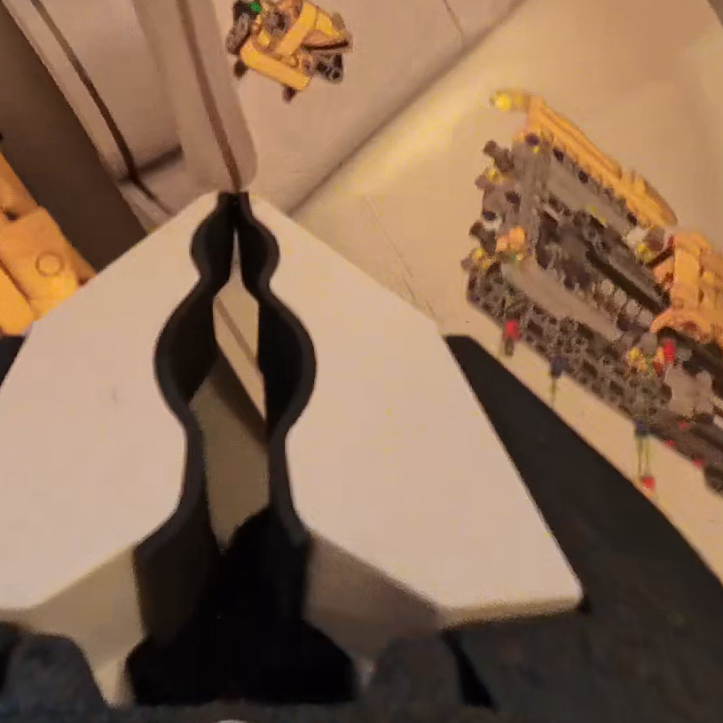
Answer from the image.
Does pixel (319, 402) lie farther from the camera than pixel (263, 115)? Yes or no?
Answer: No.
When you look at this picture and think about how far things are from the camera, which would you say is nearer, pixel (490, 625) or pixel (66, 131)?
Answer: Pixel (490, 625).
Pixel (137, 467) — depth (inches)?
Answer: 3.0 inches.
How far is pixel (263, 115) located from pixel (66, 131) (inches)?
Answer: 2.7 inches.
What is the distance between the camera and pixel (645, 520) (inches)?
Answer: 3.1 inches.
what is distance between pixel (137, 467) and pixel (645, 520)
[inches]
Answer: 2.0 inches.
